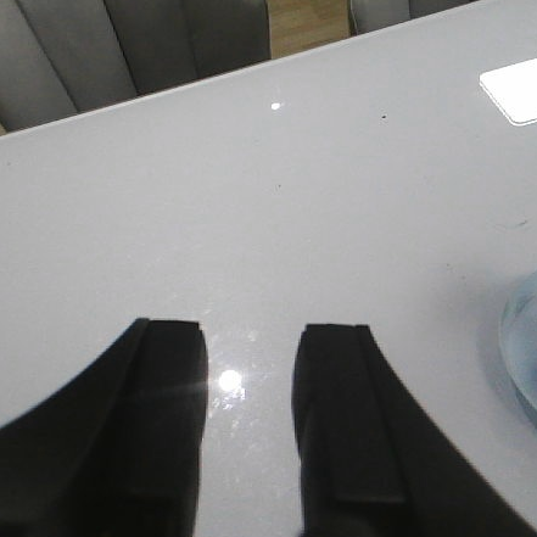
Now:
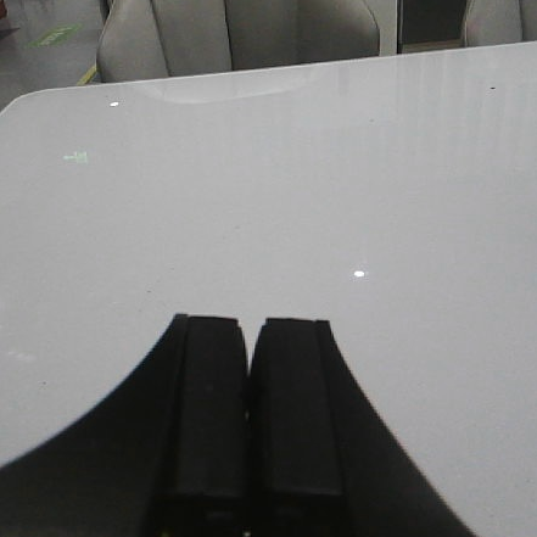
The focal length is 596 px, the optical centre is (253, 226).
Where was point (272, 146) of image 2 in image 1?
[195, 237]
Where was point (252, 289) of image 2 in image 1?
[218, 460]
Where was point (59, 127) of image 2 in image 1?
out of view
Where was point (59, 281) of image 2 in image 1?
hidden
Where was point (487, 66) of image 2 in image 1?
[377, 71]
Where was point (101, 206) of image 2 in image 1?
[57, 357]
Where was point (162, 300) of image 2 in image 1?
hidden
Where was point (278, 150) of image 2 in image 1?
[202, 242]
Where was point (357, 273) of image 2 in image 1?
hidden
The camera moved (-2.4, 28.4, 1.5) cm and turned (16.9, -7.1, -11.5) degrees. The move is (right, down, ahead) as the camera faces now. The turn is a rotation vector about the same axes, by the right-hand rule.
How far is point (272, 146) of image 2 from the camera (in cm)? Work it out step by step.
In image 1: (195, 237)
Lens distortion: small
Corrected for the turn = (195, 237) rotated by (-16.9, 7.1, 11.5) degrees = (249, 413)
Parallax in y = 413 - 146 = 267 px
Pixels from centre = 413 - 226 = 187 px
Depth = (focal length * move down - pixels from centre * move ahead) / parallax = (596 * 28.4 - 187 * 1.5) / 267 = (16926.4 - 280.5) / 267 = 16645.9 / 267 = 62.3 cm
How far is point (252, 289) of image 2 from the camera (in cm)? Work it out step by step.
In image 1: (218, 460)
Lens distortion: small
Corrected for the turn = (218, 460) rotated by (-16.9, 7.1, 11.5) degrees = (218, 687)
Parallax in y = 687 - 289 = 398 px
Pixels from centre = 687 - 226 = 461 px
Depth = (focal length * move down - pixels from centre * move ahead) / parallax = (596 * 28.4 - 461 * 1.5) / 398 = (16926.4 - 691.5) / 398 = 16234.9 / 398 = 40.8 cm
